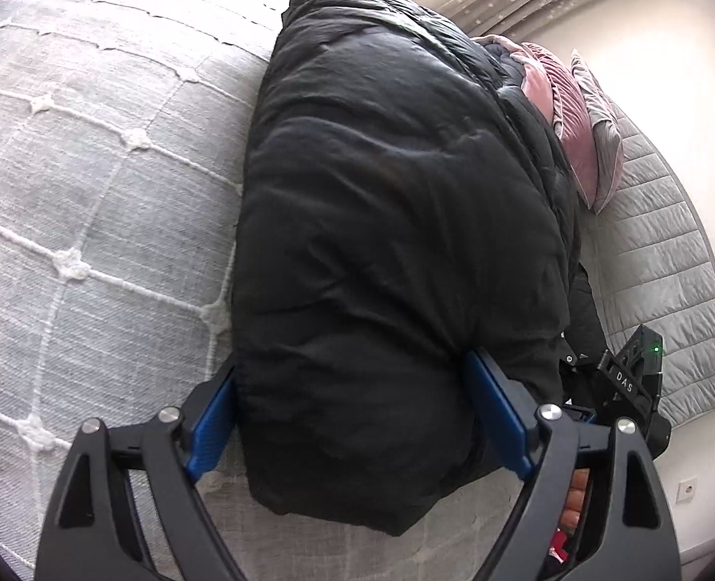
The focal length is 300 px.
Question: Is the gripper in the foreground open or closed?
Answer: Open

Question: What is the depth separation between the spot at pixel column 130, row 420 and the spot at pixel column 529, row 335, the farther of the two? Round it.
Answer: 0.03 meters.

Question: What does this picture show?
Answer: A gripper with blue pads reaches around a folded black puffy garment on a bed with a light grey cover, with another gripper device and pink and grey cushions at the right.

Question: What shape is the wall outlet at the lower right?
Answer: Roughly square

Question: What's the camera depth reading for the spot at pixel column 428, row 109? Round it.
Answer: 0.10 meters.

Question: Checking: how far is the black puffer jacket located at column 395, row 184 from my camera right now? Round it.
Answer: 0.09 meters.

Question: Checking: how far is the spot at pixel column 149, row 65 from my camera right now? Round it.
Answer: 0.12 meters.

